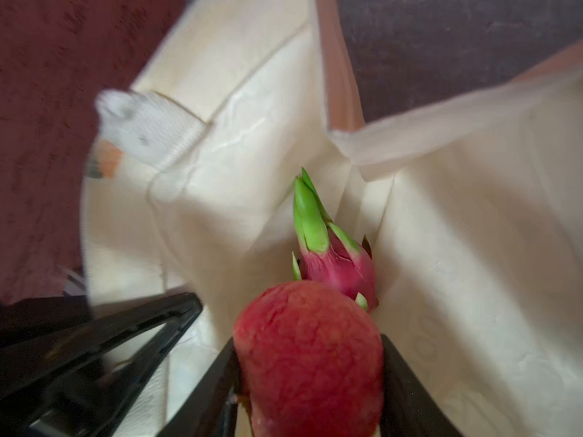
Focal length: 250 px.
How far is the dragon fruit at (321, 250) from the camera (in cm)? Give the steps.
Real size ≈ 6.6 cm
Opposite edges: (294, 273), (345, 232)
Size in the image = √((345 − 294)² + (273 − 232)²) = 65 px
Depth = focal length × real size / size in the image = 250 × 6.6 / 65 = 25.4 cm
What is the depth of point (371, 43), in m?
0.349
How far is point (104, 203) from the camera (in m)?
0.120
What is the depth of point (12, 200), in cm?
36.2
